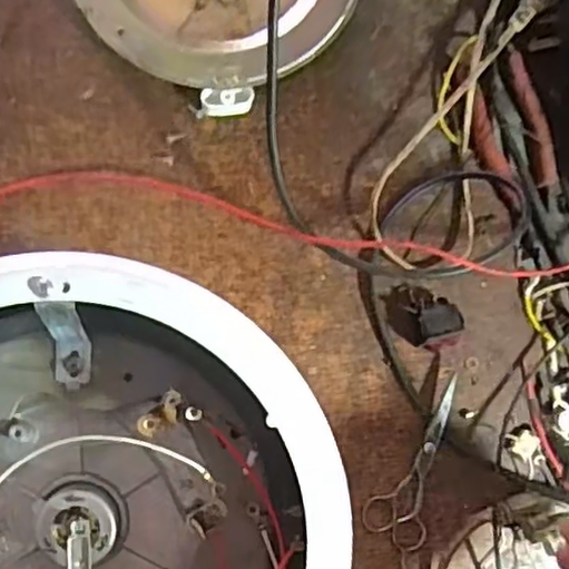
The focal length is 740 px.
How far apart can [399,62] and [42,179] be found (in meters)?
0.263

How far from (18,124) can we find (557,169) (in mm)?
377

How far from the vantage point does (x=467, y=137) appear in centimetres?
56.3

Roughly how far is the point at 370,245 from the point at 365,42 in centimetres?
14.4

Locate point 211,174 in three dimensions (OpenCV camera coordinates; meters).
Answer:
(-0.053, -0.073, 0.535)

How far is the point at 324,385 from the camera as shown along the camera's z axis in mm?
522

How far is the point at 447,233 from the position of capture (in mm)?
555

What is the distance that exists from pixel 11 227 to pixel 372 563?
34.6cm

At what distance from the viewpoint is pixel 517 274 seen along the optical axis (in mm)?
557

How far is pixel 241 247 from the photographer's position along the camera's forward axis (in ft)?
1.733

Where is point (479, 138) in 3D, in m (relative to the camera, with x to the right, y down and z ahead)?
(0.133, -0.096, 0.560)

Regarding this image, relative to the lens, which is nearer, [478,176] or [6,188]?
[6,188]

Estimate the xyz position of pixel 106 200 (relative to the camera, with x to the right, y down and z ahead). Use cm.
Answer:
(-12.4, -5.5, 51.8)

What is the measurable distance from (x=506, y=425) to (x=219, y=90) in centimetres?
30.7

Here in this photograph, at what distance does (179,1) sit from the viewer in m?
0.546

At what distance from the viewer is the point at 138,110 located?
533 mm

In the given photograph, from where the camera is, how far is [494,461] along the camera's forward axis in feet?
1.712

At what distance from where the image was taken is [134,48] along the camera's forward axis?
1.721ft
